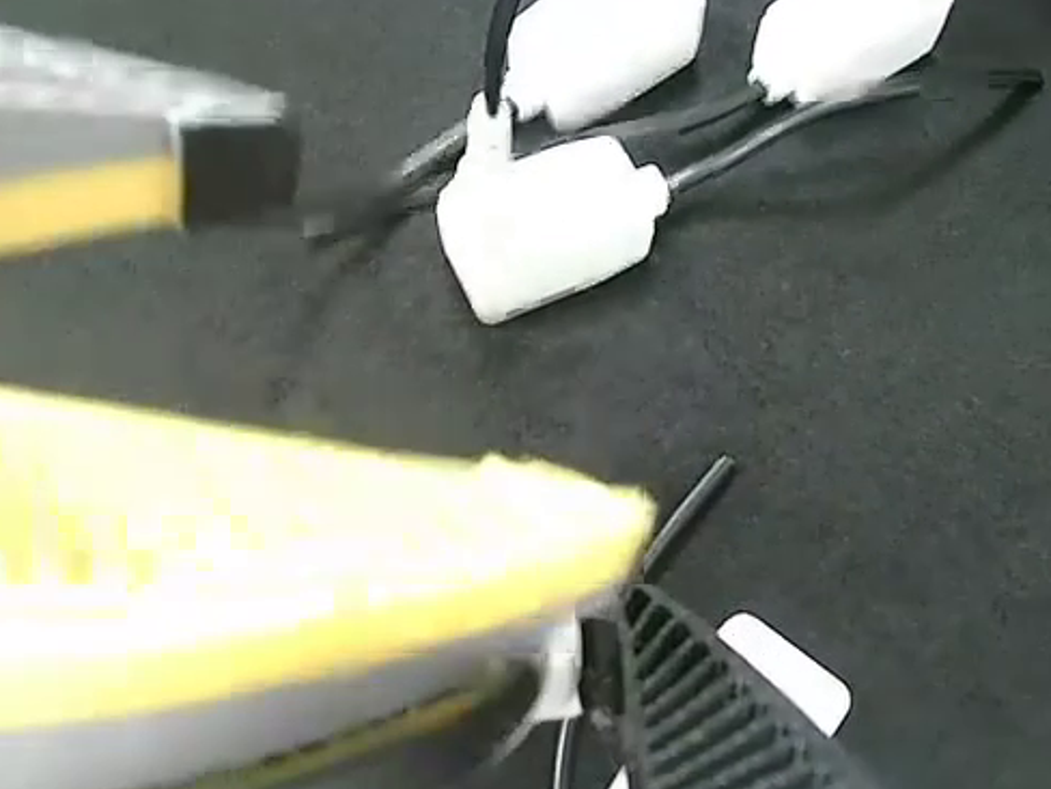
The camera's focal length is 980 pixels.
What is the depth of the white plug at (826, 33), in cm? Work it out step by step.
Physical size ≈ 4.9 cm
Edge pixels: (757, 33), (940, 33)
Size in the image = 940 − 757 = 183 px
Distance = focal length × physical size / size in the image = 980 × 4.9 / 183 = 26.2 cm
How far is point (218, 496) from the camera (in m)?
0.070
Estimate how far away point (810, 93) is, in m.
0.266
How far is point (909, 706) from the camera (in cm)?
21.3
